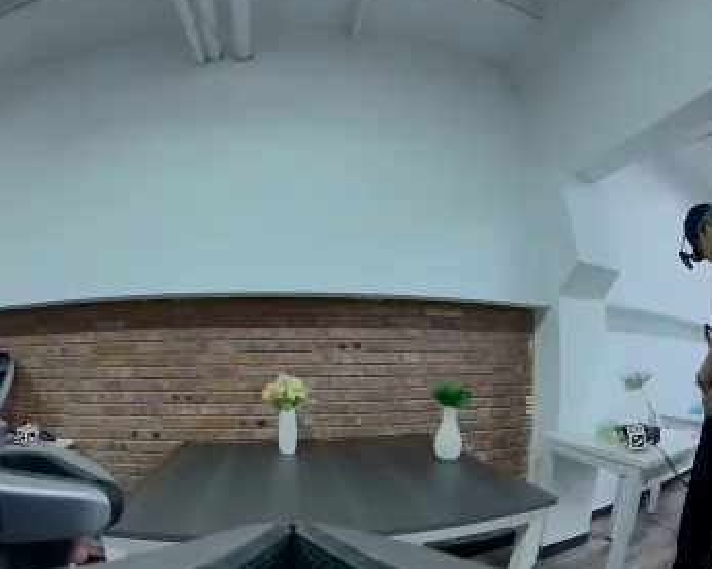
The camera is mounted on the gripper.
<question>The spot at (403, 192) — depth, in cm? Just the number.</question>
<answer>158.1</answer>
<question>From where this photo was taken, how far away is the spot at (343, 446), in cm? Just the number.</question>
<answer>122.4</answer>
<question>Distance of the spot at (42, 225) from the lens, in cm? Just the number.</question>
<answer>110.6</answer>
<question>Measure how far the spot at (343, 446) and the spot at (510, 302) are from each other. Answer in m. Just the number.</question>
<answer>1.112</answer>
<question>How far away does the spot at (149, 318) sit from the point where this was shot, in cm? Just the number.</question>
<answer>126.1</answer>
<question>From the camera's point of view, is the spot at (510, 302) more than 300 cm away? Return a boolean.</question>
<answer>false</answer>
